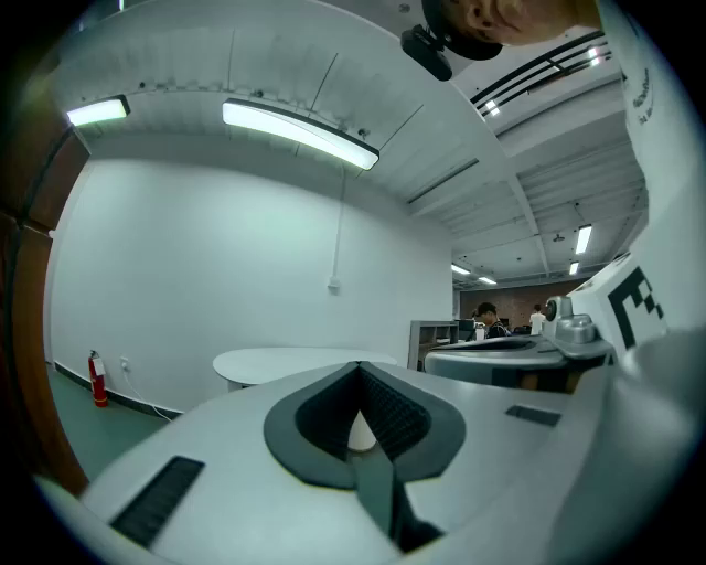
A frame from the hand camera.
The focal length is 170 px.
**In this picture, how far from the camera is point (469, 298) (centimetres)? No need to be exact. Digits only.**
525

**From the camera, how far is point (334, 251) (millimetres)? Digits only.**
1476

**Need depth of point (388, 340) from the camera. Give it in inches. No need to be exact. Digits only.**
65

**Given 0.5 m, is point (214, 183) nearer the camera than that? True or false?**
False.

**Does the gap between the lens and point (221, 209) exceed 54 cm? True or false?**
True.

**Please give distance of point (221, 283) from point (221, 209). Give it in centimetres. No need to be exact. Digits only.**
60

